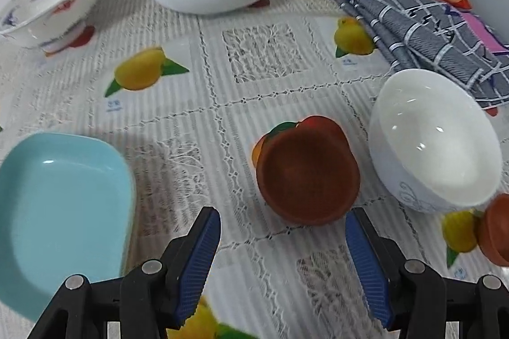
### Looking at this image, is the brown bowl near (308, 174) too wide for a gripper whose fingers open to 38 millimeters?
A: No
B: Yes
B

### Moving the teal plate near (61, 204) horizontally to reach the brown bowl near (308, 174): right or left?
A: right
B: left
A

